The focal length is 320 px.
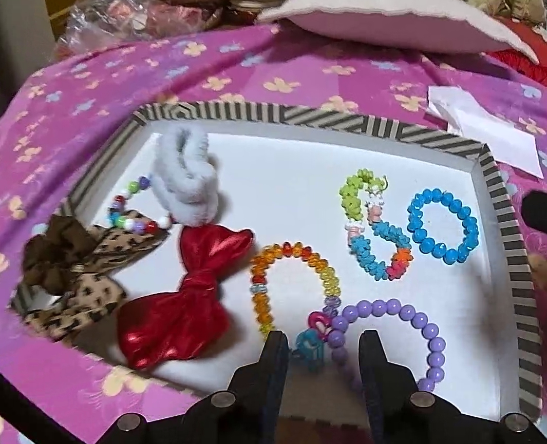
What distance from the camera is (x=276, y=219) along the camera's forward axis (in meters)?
0.226

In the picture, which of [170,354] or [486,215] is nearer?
[170,354]

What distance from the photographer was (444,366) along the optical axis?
0.149 m

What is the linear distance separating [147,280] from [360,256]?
14.4cm

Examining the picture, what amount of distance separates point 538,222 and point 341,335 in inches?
4.66

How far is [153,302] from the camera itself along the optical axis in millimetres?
172

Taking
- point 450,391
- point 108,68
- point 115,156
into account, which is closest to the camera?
point 450,391

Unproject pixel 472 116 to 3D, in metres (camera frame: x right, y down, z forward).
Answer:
(0.206, -0.121, 0.278)

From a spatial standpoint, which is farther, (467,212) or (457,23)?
(457,23)

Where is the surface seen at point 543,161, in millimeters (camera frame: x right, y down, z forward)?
(313, -85, 270)

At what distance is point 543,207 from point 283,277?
0.152 meters

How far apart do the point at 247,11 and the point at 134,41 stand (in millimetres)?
278

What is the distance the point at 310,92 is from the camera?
1.150ft

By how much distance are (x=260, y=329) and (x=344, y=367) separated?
5.2 cm

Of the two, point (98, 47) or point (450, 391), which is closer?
point (450, 391)

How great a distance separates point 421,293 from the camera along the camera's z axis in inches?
7.09

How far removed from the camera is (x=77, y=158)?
0.291 meters

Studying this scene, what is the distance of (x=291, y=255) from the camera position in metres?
0.204

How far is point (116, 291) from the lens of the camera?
136 millimetres

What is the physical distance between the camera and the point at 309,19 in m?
0.362

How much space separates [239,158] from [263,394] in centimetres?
21.9

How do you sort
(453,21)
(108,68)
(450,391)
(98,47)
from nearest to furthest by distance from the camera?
(450,391) < (453,21) < (108,68) < (98,47)

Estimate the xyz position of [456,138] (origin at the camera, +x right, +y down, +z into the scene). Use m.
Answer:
(0.152, -0.076, 0.230)
